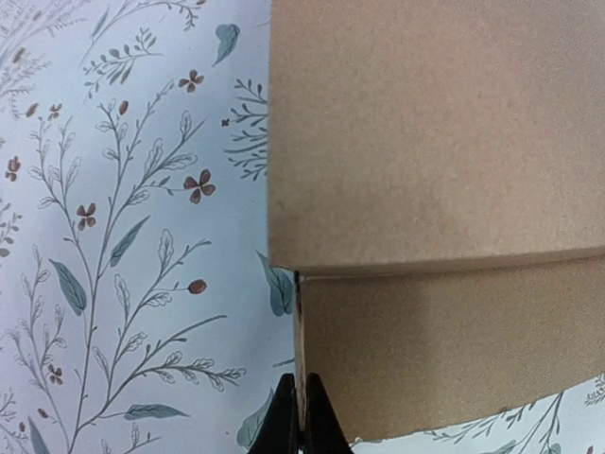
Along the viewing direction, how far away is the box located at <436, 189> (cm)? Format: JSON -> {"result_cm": 7.3}
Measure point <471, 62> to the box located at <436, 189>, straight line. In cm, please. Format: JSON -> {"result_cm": 4.0}
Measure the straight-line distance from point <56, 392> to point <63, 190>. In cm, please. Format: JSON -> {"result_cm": 10.9}
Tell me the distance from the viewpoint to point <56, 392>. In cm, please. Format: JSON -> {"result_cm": 12.2}
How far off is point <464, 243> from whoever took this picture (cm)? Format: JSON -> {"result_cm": 7.0}
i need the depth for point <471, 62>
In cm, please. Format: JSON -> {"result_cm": 7.5}
